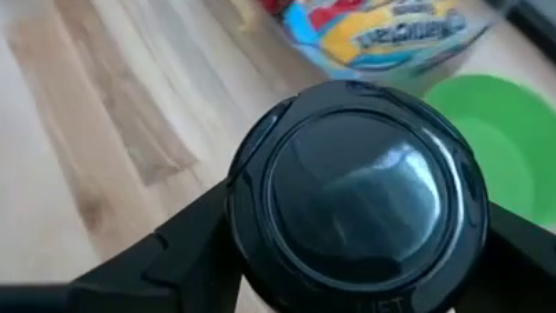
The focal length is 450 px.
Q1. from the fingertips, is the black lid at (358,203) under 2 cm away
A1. No.

